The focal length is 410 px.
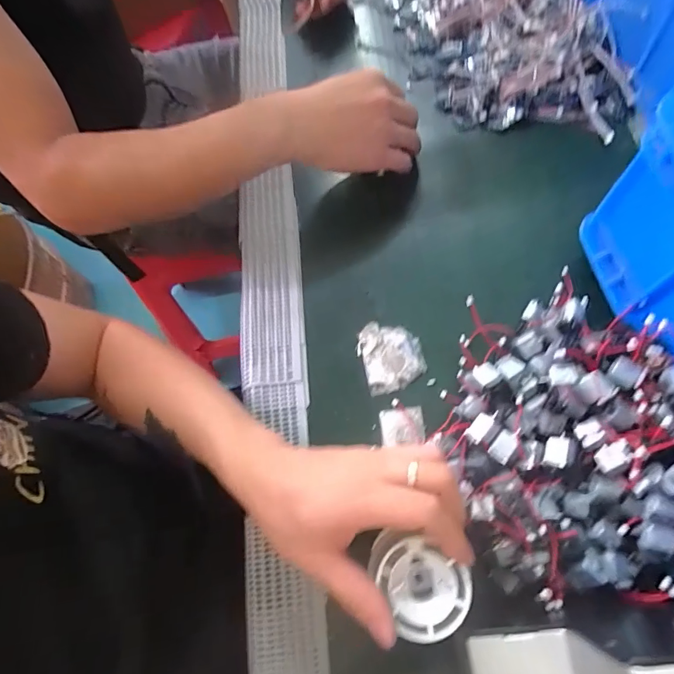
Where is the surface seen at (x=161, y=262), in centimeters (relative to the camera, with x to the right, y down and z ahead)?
(-29.9, -12.3, 72.7)

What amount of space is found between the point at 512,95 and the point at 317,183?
0.753 feet

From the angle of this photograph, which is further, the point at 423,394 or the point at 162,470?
the point at 162,470

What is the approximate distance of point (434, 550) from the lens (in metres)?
0.237

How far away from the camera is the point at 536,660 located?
0.699ft

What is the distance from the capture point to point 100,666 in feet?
1.187

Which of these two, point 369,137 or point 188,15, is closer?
point 369,137

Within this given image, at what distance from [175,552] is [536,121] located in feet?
1.942

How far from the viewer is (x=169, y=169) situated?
377 millimetres

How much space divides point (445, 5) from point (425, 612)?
64.3 centimetres

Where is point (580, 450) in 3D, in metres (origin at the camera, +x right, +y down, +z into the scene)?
(0.174, 0.082, 0.285)

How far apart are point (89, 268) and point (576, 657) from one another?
1234 mm

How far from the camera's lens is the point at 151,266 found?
740 mm

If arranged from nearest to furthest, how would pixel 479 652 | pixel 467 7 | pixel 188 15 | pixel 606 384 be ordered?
pixel 479 652 → pixel 606 384 → pixel 467 7 → pixel 188 15

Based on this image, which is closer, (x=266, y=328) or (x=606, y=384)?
(x=606, y=384)

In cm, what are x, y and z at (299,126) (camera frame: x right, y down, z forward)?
(-3.2, -17.5, 36.3)

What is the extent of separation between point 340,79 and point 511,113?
20.2cm

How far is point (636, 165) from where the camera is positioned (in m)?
0.308

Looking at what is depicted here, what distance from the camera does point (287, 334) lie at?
38.9 centimetres

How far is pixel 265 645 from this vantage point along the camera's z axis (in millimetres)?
292

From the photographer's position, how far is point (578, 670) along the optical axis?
0.675 ft

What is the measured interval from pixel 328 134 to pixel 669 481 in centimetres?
36.3

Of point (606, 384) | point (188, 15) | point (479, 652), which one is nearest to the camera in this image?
point (479, 652)
